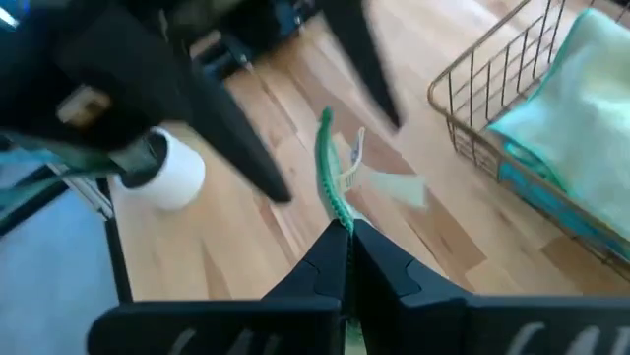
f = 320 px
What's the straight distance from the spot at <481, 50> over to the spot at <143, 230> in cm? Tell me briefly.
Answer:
Close to 53.4cm.
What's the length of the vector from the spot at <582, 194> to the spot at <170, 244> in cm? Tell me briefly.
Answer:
Close to 47.7cm.
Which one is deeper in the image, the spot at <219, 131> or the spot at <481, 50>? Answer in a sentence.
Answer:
The spot at <481, 50>, it's more distant.
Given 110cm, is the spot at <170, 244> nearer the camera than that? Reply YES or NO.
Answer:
YES
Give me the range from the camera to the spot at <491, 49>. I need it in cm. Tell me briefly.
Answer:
About 41.3cm from the camera.
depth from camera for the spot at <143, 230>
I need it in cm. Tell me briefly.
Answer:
Estimated at 46.4cm.
